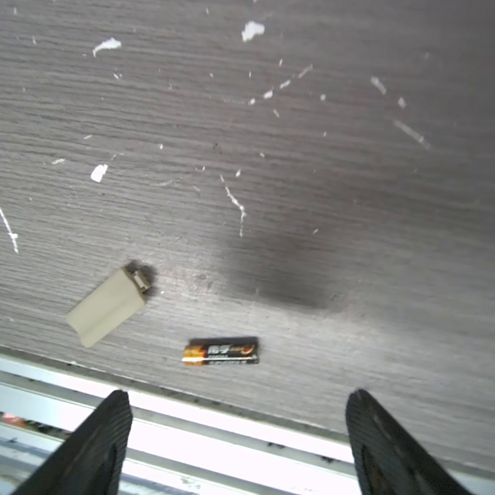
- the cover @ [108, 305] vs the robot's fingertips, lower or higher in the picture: higher
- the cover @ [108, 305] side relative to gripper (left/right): left
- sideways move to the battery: 0.009 meters left
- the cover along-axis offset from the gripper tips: 0.073 meters
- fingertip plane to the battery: 0.058 meters
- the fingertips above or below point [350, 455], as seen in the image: above
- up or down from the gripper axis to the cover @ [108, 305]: down
